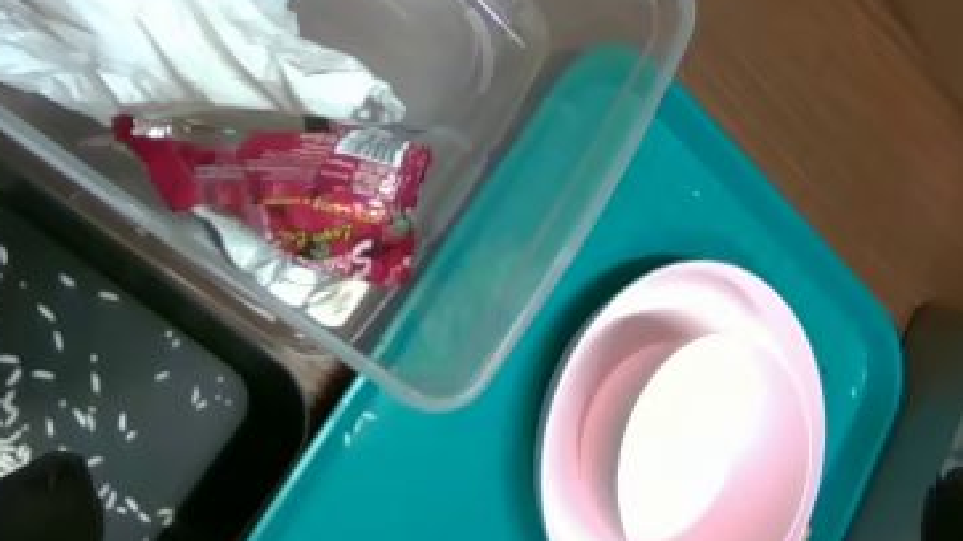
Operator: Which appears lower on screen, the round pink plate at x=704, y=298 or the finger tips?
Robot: The finger tips
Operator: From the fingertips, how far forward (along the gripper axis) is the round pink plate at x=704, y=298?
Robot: 0.30m
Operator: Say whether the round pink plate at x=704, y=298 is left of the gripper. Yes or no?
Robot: No
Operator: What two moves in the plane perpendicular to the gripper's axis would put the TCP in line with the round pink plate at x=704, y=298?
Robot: Right 0.09m, then down 0.17m
